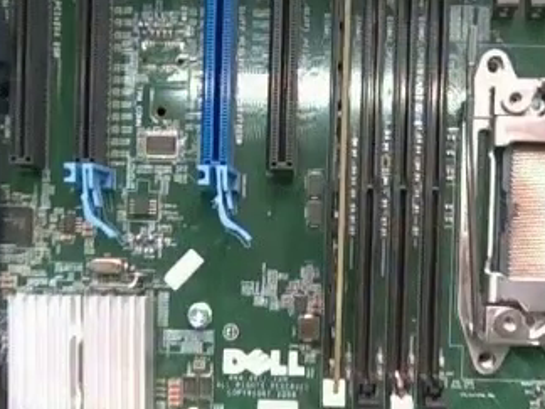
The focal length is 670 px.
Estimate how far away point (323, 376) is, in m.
0.210
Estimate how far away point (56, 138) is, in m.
0.215
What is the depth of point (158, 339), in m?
0.216
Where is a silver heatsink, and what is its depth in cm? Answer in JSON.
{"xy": [81, 349], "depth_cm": 21.0}
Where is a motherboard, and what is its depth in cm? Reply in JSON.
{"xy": [362, 204], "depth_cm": 21.1}
